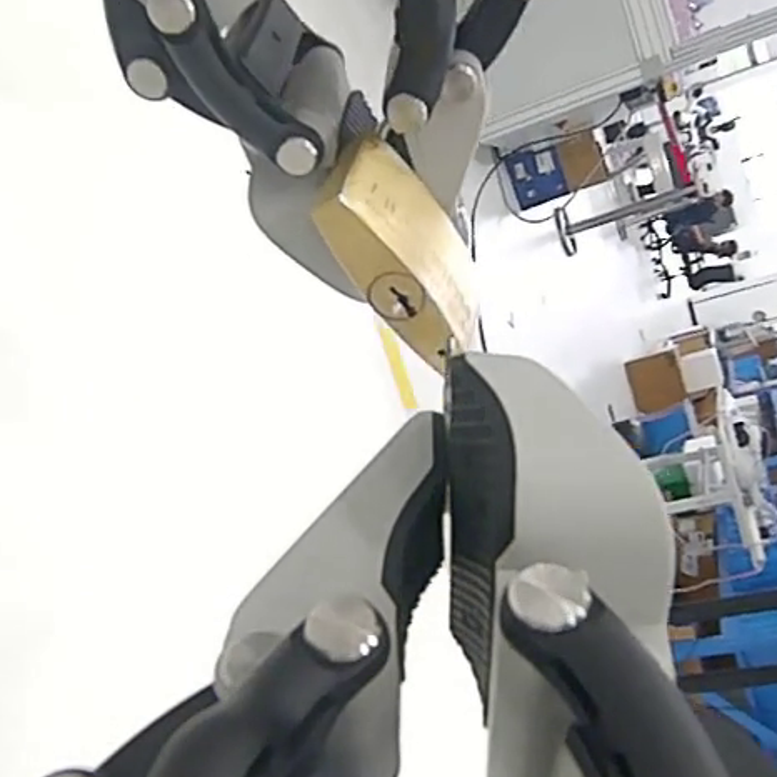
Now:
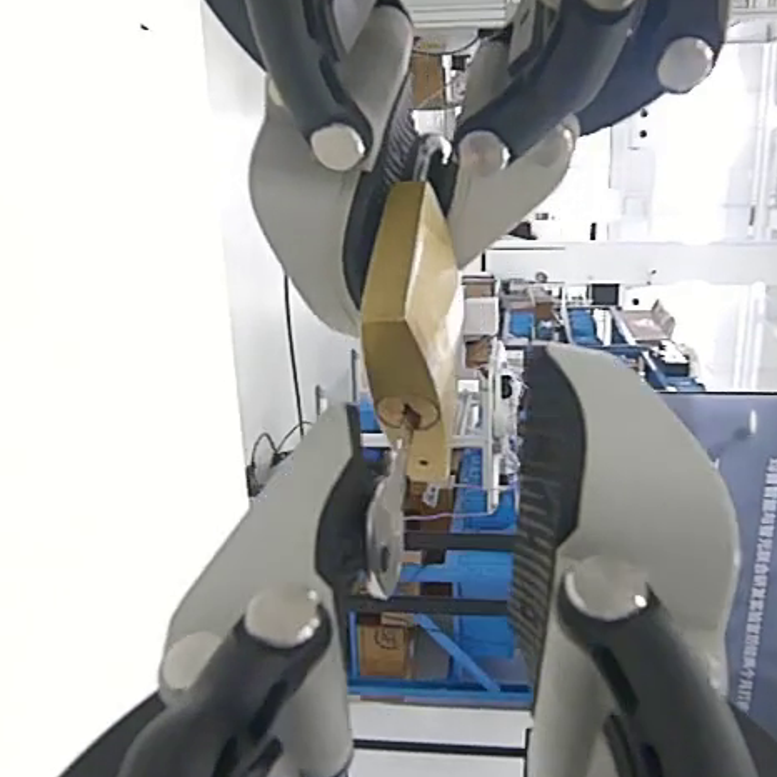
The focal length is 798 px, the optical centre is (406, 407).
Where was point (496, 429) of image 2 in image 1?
[741, 480]
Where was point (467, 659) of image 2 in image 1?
[773, 735]
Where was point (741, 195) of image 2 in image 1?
out of view
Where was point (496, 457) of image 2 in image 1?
[749, 510]
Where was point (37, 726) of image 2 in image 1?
out of view
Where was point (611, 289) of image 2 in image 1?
out of view
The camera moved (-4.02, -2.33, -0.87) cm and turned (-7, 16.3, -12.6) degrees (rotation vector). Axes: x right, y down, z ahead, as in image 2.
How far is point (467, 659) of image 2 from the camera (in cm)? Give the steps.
In image 1: (773, 735)
Lens distortion: too large to triangulate
Depth: about 292.5 cm
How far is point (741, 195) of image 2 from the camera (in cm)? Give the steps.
In image 1: out of view, so can't triangulate
Depth: about 690.1 cm
